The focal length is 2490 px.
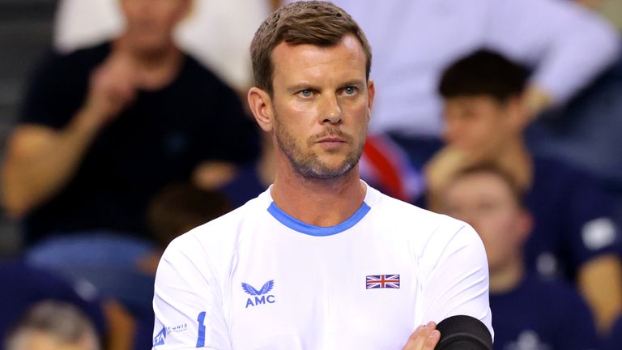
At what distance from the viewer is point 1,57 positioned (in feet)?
58.9

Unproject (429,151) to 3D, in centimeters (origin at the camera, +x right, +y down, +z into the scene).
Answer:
(72, -14, 1502)

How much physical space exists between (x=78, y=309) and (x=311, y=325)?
5211 mm

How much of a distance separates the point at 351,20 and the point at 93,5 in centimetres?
928

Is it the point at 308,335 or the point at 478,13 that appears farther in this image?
the point at 478,13

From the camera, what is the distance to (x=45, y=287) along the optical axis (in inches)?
470

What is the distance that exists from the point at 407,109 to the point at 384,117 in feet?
0.58

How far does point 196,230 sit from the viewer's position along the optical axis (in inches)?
273

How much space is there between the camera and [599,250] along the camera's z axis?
44.3ft

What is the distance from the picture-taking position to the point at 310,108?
6.44 m

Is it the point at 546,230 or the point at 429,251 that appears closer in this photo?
the point at 429,251

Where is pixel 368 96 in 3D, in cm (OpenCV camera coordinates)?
(16, -21, 673)

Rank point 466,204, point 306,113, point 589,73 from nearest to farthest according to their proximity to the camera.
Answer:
point 306,113 < point 466,204 < point 589,73

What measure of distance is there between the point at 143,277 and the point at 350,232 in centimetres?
646

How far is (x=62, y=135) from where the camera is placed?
13.9 meters

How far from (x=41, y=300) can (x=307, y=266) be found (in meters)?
5.30

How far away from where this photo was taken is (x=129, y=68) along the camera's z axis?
14.3m

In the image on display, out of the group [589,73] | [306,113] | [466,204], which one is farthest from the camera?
[589,73]

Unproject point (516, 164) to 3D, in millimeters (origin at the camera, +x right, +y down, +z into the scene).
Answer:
(1160, -57, 14055)

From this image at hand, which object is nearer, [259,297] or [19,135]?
[259,297]

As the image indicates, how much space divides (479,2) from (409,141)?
1067mm

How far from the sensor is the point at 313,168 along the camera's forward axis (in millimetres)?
6602

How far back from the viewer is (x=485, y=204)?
507 inches
